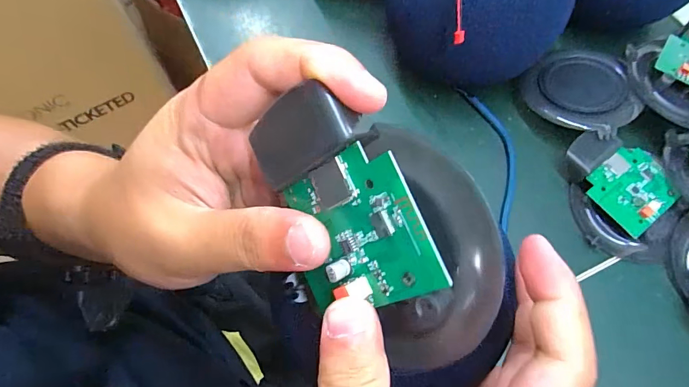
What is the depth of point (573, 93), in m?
0.309
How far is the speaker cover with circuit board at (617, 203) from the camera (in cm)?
29.3
